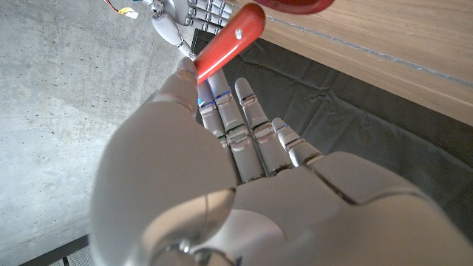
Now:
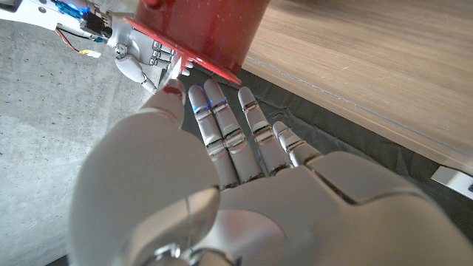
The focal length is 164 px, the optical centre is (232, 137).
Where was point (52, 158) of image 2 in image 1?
[93, 138]
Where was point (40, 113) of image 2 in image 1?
[81, 96]
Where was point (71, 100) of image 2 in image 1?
[107, 83]
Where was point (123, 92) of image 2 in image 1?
[153, 76]
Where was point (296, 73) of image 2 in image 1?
[360, 36]
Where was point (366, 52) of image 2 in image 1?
out of view
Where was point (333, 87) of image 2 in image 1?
[420, 50]
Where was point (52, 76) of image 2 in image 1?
[90, 60]
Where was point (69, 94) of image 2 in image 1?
[105, 78]
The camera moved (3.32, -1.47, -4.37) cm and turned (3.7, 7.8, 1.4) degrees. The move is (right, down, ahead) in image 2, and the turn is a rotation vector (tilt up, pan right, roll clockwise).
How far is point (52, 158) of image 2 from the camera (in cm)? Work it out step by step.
Match in image 1: (93, 138)
Lens distortion: small
Corrected for the turn = (93, 138) rotated by (-3.7, -7.8, -1.4) degrees = (49, 154)
Disparity in y = 154 - 158 = -4 px, too small to triangulate
Estimated depth ~ 82.8 cm
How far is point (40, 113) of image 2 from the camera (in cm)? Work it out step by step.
Match in image 1: (81, 96)
Lens distortion: small
Corrected for the turn = (81, 96) rotated by (-3.7, -7.8, -1.4) degrees = (35, 106)
Disparity in y = 106 - 113 = -7 px, too small to triangulate
Estimated depth ~ 71.1 cm
